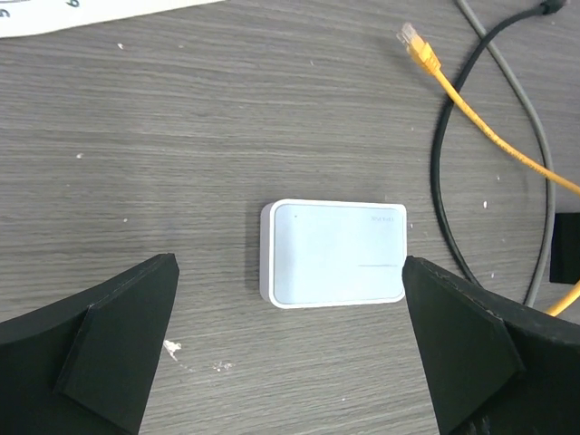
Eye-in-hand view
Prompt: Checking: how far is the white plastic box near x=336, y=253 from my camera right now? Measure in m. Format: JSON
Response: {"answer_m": 0.259}

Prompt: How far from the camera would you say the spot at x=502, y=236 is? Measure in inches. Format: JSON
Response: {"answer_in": 13.5}

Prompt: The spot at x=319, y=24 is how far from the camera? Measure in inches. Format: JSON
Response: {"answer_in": 11.4}

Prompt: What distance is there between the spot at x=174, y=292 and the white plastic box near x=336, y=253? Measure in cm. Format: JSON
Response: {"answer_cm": 13.3}

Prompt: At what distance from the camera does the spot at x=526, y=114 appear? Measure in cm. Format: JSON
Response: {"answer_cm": 36.2}

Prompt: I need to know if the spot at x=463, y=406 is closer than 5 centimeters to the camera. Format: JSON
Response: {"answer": false}

